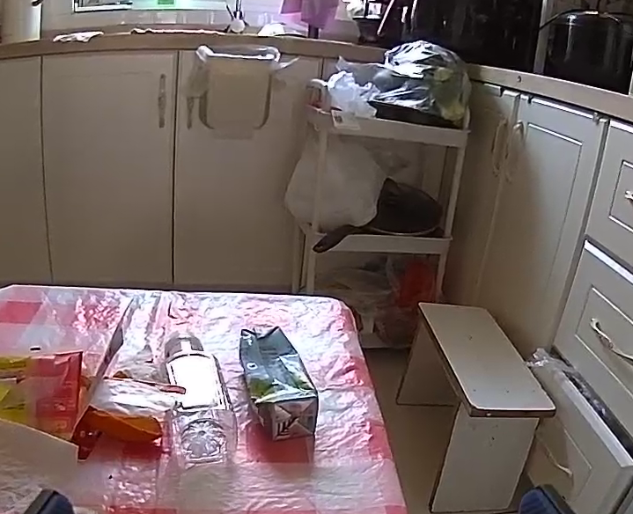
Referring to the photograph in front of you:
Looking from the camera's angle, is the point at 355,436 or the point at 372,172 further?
the point at 372,172

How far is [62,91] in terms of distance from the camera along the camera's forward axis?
3.713ft

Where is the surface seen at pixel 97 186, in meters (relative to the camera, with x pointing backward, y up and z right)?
(-1.210, 0.181, -0.513)

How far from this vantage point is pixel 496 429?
803 mm

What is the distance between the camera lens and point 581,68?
104.2 centimetres

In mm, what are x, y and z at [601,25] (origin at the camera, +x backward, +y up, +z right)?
(-982, 521, 605)

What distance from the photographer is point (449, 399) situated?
1.10 metres

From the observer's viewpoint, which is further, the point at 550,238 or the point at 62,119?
the point at 62,119

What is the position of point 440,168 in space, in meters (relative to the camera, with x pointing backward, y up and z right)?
(-1.275, 0.217, 0.296)

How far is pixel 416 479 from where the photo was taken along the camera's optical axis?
0.92 metres

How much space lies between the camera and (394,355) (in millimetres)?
1261

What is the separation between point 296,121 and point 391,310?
48.9cm

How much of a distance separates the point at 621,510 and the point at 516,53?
1.08m

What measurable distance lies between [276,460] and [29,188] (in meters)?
1.07

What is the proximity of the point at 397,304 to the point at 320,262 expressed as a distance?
218 millimetres

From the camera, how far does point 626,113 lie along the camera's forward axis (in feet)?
2.25

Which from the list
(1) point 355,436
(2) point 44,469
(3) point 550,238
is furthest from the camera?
(3) point 550,238

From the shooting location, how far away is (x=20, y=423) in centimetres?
37.3

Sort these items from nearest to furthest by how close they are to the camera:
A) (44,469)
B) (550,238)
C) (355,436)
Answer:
(44,469)
(355,436)
(550,238)

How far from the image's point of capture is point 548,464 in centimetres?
78.4

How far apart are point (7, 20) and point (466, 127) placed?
1.31 meters

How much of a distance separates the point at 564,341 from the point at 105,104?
1.07 meters
